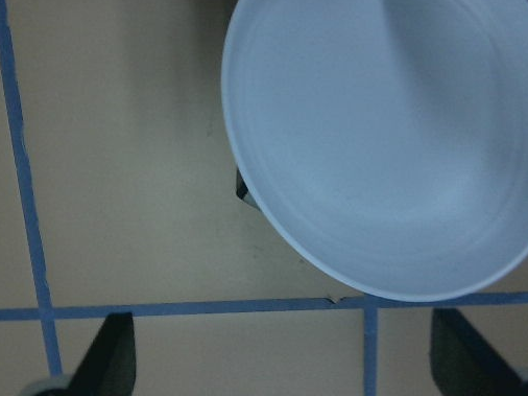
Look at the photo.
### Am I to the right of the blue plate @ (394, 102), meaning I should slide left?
nope

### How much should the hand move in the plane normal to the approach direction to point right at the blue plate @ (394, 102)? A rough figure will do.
8 centimeters to the right and 7 centimeters up

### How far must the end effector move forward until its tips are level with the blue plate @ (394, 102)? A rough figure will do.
14 centimeters

